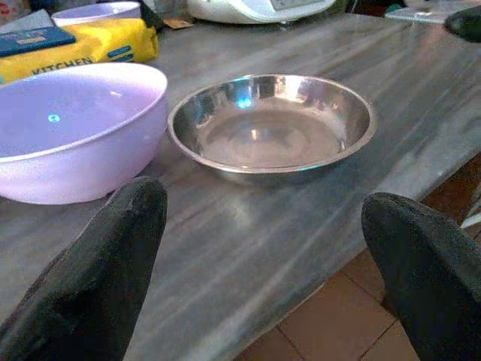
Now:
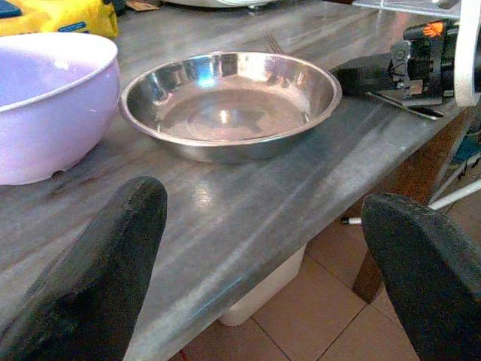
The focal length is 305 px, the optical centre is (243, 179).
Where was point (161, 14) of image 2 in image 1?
[196, 32]
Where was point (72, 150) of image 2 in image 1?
[127, 173]
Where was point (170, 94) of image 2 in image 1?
[210, 116]
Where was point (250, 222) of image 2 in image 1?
[290, 246]
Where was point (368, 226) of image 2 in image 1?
on the gripper
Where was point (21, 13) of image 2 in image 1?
[75, 40]
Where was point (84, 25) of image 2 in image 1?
[130, 48]
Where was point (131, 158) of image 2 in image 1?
[176, 178]
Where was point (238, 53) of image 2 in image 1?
[275, 76]
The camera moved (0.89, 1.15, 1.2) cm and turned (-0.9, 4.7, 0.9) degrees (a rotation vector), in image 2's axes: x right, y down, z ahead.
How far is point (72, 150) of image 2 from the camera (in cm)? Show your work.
Match in image 1: (127, 173)
Lens distortion: small
Without the rotation = (127, 173) rotated by (0.9, -4.7, -0.9) degrees = (97, 170)
Shift in x = 97 − 72 = 25 px
Pixels from centre = 97 − 243 = -146 px
Depth = (focal length × move right − pixels from centre × move ahead) / shift = (305 × 0.89 − (-146) × 1.2) / 25 = (271.45 − (-175.2)) / 25 = 446.65 / 25 = 17.9 cm
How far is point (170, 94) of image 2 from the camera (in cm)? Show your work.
Match in image 1: (210, 116)
Lens distortion: small
Without the rotation = (210, 116) rotated by (0.9, -4.7, -0.9) degrees = (183, 111)
Shift in y = 111 − 94 = 17 px
Pixels from centre = 111 − 179 = -68 px
Depth = (focal length × move down − pixels from centre × move ahead) / shift = (305 × 1.15 − (-68) × 1.2) / 17 = (350.75 − (-81.6)) / 17 = 432.35 / 17 = 25.4 cm
